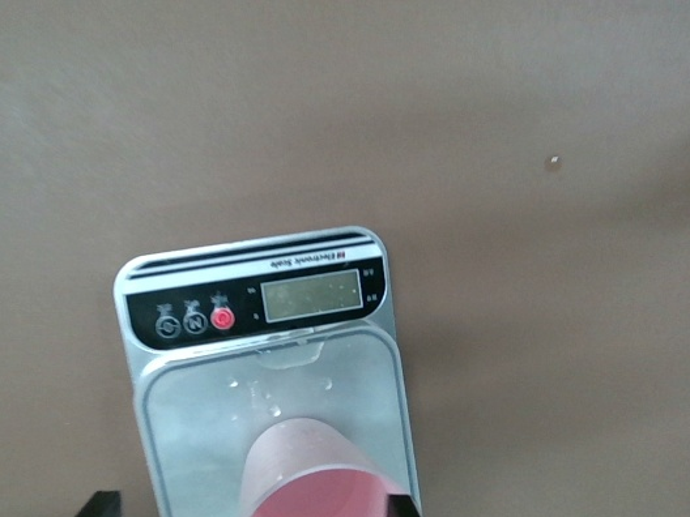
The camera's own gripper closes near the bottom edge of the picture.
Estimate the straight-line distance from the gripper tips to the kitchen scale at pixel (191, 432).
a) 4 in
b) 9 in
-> a
